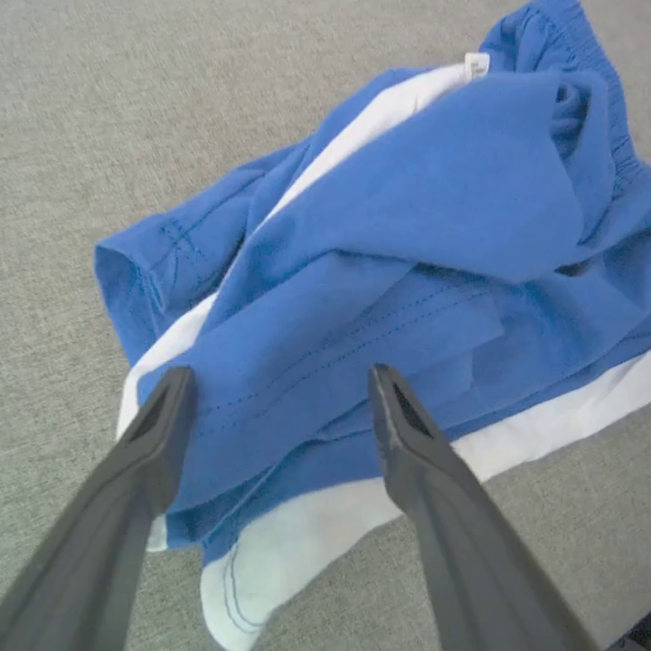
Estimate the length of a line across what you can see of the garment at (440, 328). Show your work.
True size ~ 13.9 cm
Edge pixels: (323, 122), (517, 463)
Size in pixels = sqrt((517 - 323)**2 + (463 - 122)**2) = 392 px
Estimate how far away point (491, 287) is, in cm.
14.0
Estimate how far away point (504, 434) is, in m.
0.161
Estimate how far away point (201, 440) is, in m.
0.103
